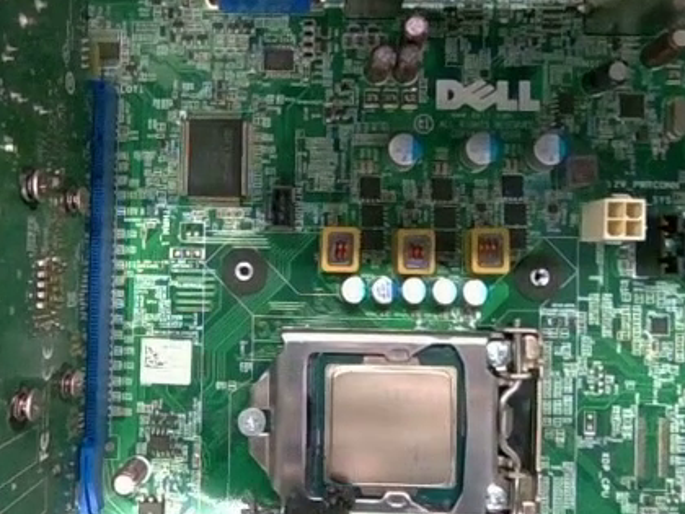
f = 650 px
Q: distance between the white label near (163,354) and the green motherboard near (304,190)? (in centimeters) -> about 6 cm
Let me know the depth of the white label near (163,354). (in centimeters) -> about 17 cm
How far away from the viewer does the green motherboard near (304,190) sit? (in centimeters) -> about 17 cm
